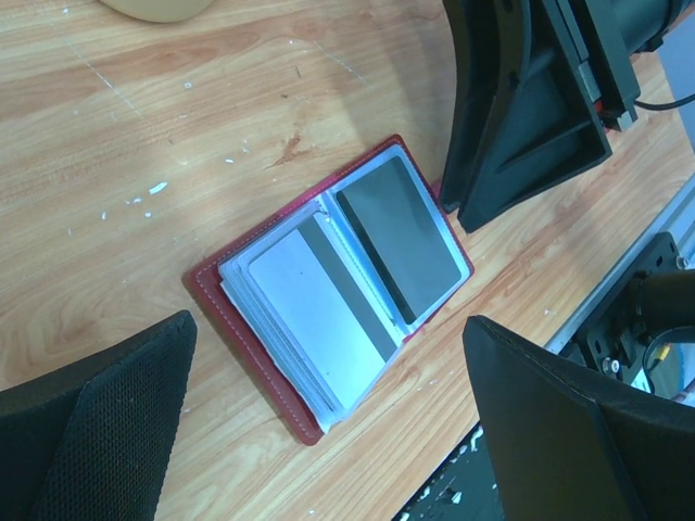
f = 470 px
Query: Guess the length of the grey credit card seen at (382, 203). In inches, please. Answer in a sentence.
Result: I'd say 3.3 inches.
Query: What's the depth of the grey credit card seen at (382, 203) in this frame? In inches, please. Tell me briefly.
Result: Around 10.5 inches.
